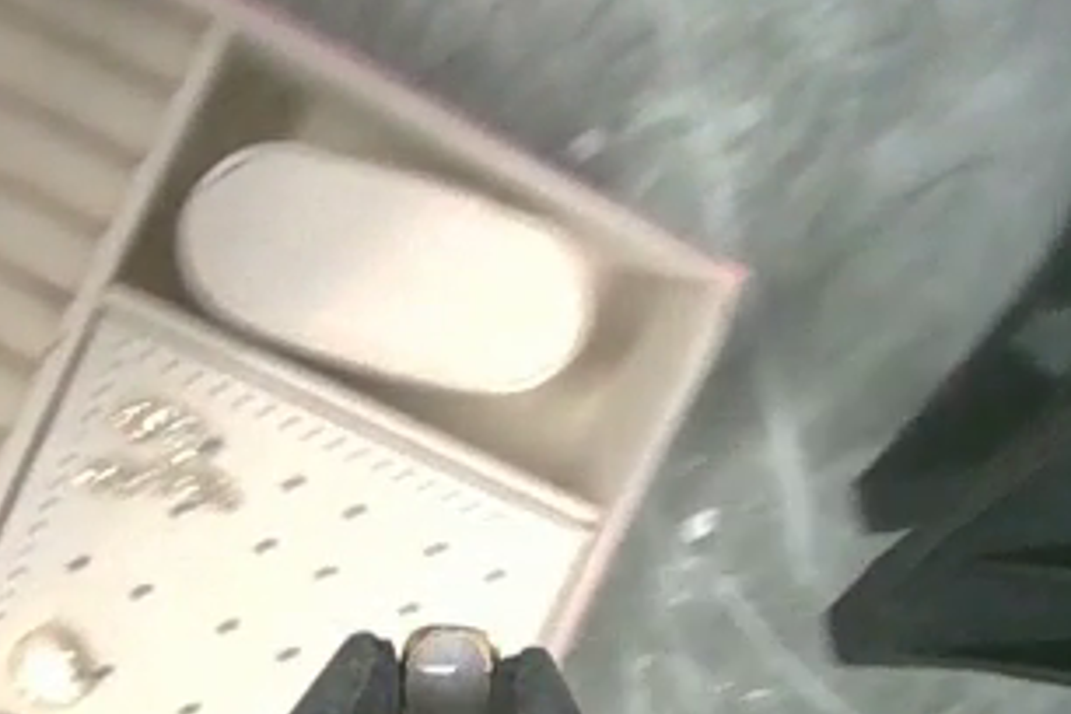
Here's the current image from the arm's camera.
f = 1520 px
(1) In the real world, how wide is the oval white cushion at (355, 260) in mm? Roughly is fine.
Solution: 35
(2) Can you estimate how long the oval white cushion at (355, 260) is in mm? Roughly is fine.
Solution: 72
